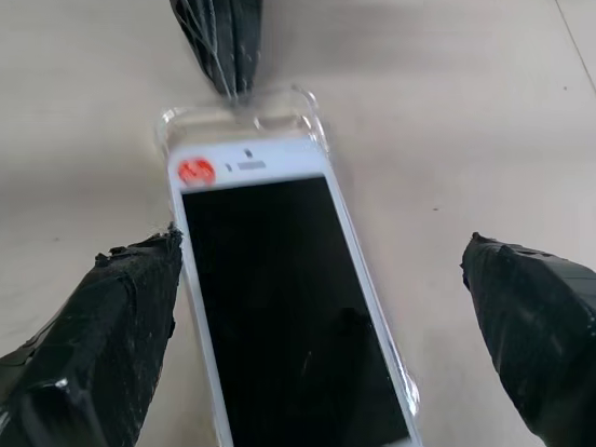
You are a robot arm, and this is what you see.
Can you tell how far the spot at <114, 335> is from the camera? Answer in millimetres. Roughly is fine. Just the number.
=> 63
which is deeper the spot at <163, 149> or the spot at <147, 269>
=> spot at <163, 149>
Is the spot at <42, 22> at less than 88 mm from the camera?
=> no
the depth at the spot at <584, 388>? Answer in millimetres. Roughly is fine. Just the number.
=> 63
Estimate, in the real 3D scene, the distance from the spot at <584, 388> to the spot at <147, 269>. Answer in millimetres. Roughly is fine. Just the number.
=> 73
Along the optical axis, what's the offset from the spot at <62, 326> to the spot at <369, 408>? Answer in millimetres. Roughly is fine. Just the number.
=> 70
